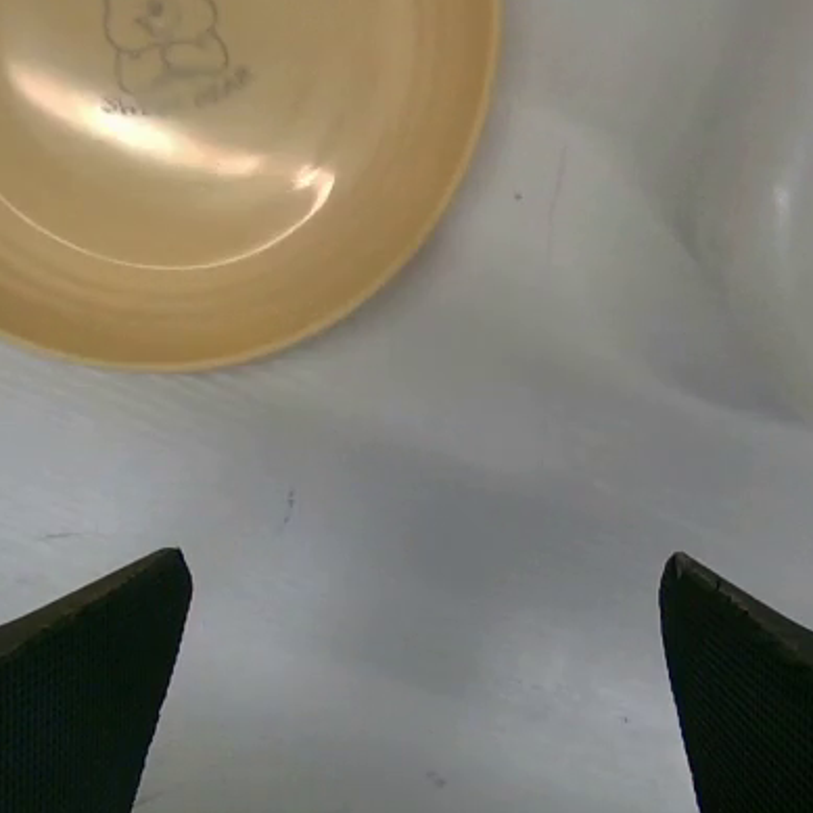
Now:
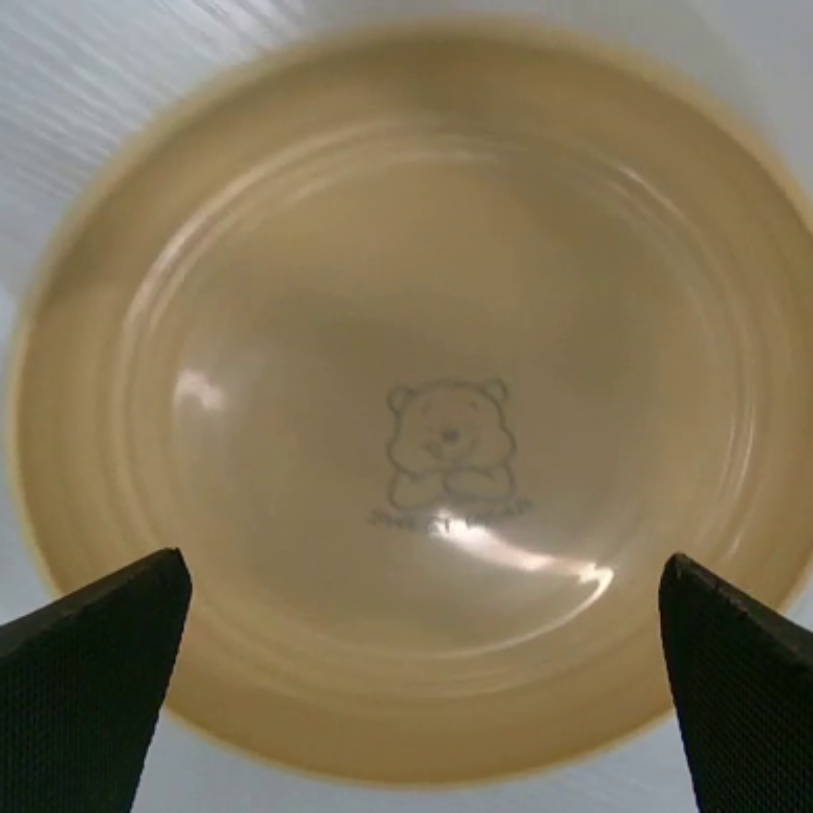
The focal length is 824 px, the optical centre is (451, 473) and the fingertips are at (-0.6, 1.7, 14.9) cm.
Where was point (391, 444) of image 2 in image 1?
[106, 21]
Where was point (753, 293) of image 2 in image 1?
out of view
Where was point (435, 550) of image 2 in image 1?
[168, 149]
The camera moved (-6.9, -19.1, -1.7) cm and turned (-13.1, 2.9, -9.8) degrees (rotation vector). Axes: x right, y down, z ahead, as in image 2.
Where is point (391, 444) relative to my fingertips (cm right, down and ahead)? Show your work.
Same point in image 1: (106, 21)
Lens distortion: small
Corrected for the turn = (106, 21) rotated by (13.1, -2.9, 9.8) degrees = (103, -353)
Shift in y = -353 - 444 = -797 px
Pixels from centre = -353 - 473 = -826 px
Depth = (focal length * move down - pixels from centre * move ahead) / shift = (824 * (-19.1) - (-826) * (-1.7)) / (-797) = (-15738.4 - 1404.2) / (-797) = -17142.6 / (-797) = 21.5 cm
Right of the camera = (x - centre x) * depth / focal length = (391 - 451) * 21.5 / 824 = -1.6 cm
Down from the camera = (y - centre y) * depth / focal length = (444 - 473) * 21.5 / 824 = -0.8 cm
From the fingertips = (right, down, depth) - fingertips = (-1.6, -0.8, 21.5) - (-0.6, 1.7, 14.9) = (-1.0, -2.5, 6.6) cm
Is that point where the fingertips would close? no
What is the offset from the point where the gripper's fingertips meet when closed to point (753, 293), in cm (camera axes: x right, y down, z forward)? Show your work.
Same point in image 1: out of view, so can't triangulate
Estimated depth: about 19.5 cm
Right of the camera = (x - centre x) * depth / focal length = (753 - 451) * 19.5 / 824 = 7.1 cm
Down from the camera = (y - centre y) * depth / focal length = (293 - 473) * 19.5 / 824 = -4.3 cm
From the fingertips = (right, down, depth) - fingertips = (7.1, -4.3, 19.5) - (-0.6, 1.7, 14.9) = (7.7, -6.0, 4.6) cm
Is that point where the fingertips would close? no
